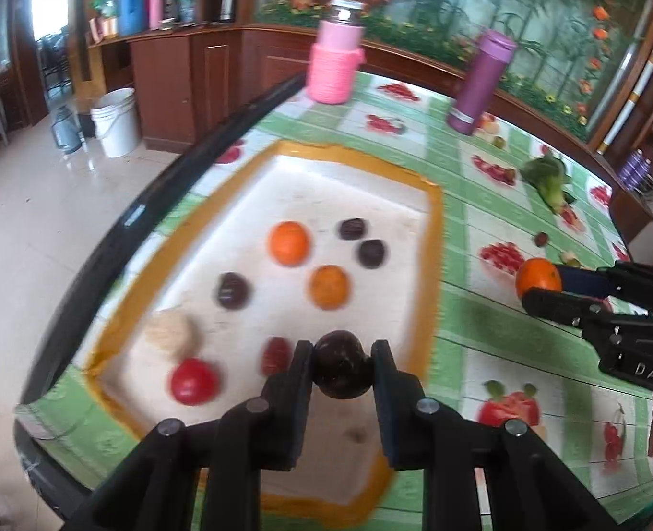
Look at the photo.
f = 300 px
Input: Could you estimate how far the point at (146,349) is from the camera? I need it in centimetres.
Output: 17.4 centimetres.
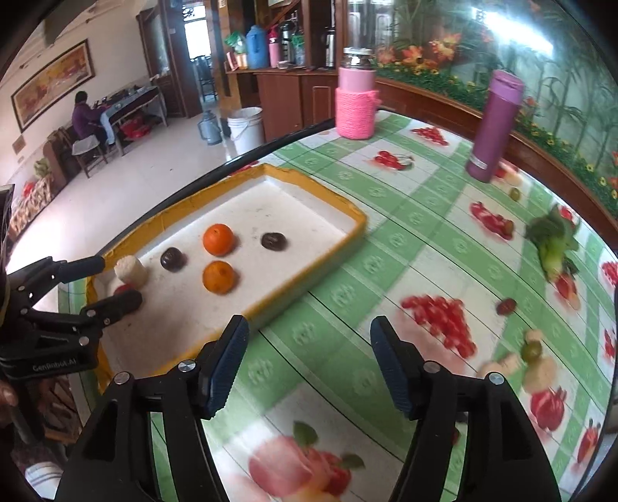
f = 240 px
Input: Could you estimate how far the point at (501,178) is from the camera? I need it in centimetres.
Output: 34.8 centimetres.
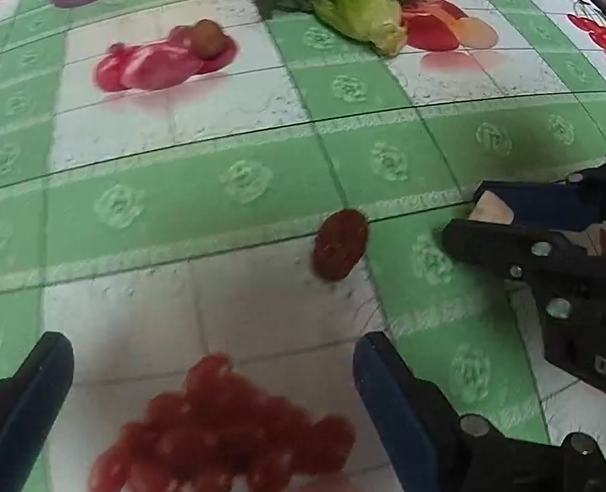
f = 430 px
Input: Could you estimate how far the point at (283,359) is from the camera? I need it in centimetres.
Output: 14.9 centimetres.
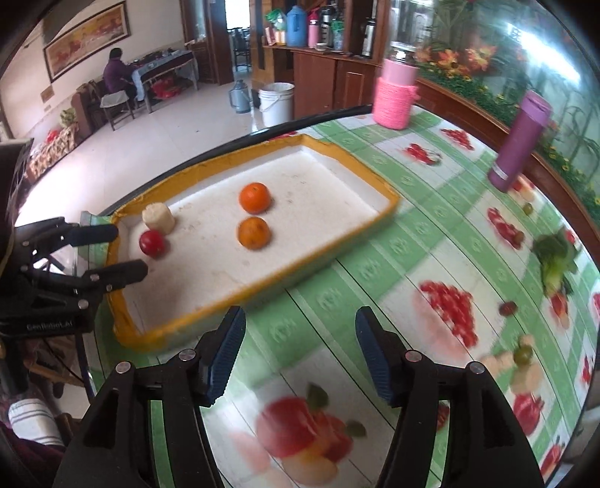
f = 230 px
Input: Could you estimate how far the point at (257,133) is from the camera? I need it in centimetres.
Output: 34.5 centimetres.
